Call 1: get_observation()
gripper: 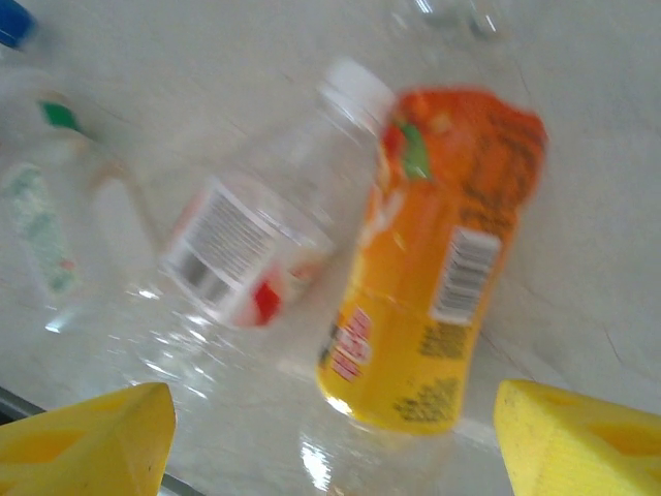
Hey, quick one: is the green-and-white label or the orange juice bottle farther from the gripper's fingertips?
green-and-white label
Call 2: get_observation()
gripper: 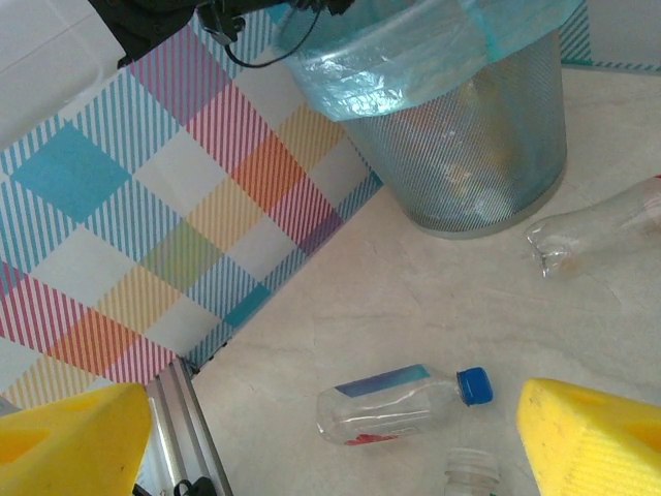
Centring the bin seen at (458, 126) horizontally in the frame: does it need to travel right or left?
left
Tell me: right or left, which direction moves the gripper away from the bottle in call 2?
left
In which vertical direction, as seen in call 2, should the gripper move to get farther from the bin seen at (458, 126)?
down
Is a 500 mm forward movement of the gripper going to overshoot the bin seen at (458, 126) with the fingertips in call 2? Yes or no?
yes
